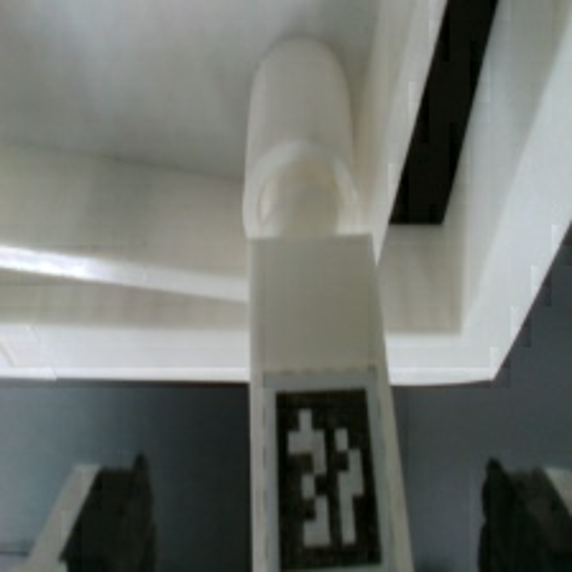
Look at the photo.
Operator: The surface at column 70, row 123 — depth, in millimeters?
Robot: 136
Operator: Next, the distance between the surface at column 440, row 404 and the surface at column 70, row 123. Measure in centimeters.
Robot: 19.5
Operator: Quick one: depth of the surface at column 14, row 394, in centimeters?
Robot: 22.9
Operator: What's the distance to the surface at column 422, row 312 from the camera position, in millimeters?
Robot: 146
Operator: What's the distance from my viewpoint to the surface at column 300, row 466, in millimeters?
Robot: 84
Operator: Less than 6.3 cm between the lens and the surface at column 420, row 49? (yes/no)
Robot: no
